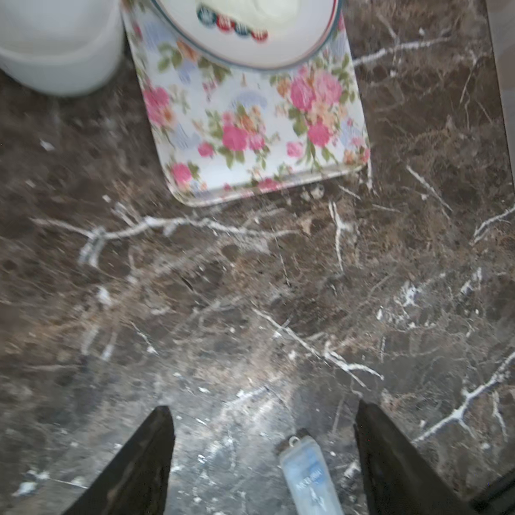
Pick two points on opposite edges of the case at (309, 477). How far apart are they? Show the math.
Real size ≈ 4.4 cm
Edge pixels: (287, 486), (328, 470)
Size in the image = √((328 − 287)² + (486 − 470)²) = 44 px
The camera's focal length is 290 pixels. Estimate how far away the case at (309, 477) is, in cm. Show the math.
Distance from the camera = focal length × real size ÷ size in the image = 290 × 4.4 ÷ 44 = 29.0 cm
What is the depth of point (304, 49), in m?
0.277
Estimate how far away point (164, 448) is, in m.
0.088
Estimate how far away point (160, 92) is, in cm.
25.5
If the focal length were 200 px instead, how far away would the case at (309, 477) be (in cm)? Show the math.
Distance from the camera = focal length × real size ÷ size in the image = 200 × 4.4 ÷ 44 = 20.0 cm
